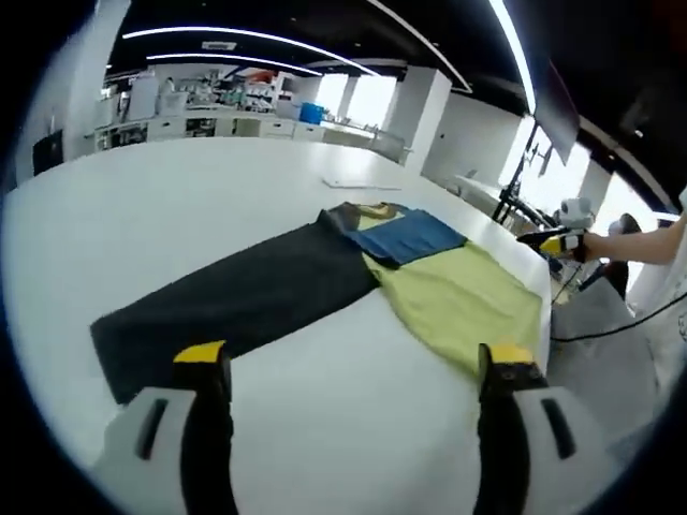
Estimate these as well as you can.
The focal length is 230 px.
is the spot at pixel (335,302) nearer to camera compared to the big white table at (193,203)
yes

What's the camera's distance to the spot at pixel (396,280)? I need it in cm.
28.6 cm or so.

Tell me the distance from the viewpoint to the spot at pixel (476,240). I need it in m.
That's 0.546 m.

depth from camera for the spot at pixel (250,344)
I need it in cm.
Close to 16.1 cm.

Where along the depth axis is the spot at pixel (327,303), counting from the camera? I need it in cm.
22.7 cm.

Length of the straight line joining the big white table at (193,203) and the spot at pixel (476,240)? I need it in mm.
647 mm or so.

